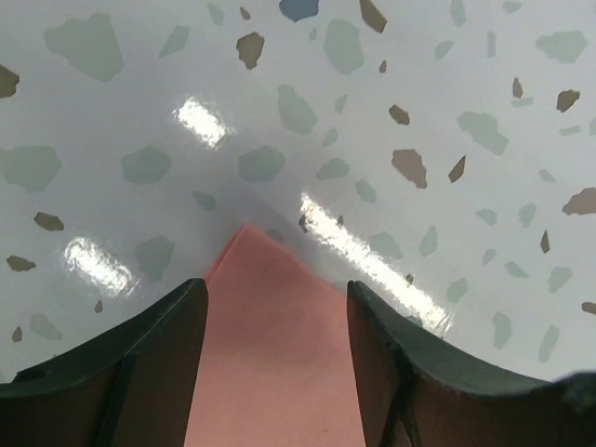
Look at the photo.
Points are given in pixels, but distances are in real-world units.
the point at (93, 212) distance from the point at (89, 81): 50 mm
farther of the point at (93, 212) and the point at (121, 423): the point at (93, 212)
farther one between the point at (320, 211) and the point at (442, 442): the point at (320, 211)
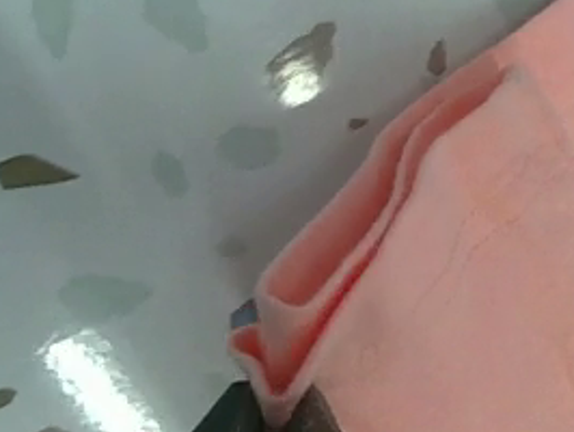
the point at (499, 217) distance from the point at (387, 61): 51 mm
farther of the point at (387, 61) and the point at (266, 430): the point at (387, 61)
